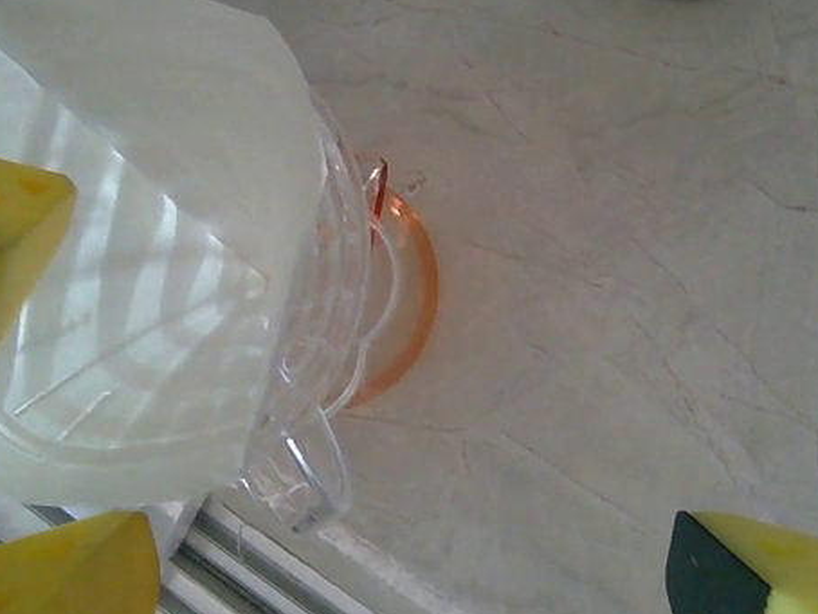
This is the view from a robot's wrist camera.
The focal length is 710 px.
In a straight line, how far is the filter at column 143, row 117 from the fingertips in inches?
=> 4
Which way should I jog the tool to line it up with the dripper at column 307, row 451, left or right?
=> left
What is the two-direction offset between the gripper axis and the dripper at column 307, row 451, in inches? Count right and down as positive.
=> -2, 5
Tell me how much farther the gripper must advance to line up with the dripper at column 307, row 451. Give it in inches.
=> 7
